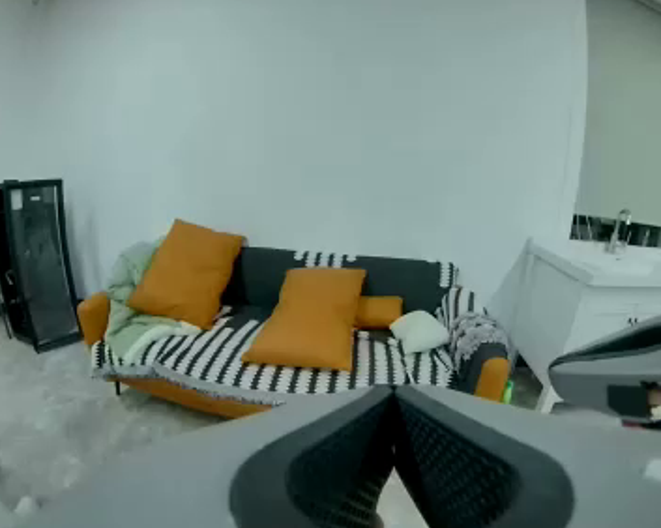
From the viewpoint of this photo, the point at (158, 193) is 1.59 m away.
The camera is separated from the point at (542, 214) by 1.18 m.
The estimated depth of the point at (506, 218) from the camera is 1.23 m.
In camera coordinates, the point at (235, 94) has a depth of 1.34 m.
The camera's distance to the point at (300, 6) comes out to 1.14 m.
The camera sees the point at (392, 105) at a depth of 1.20 m.
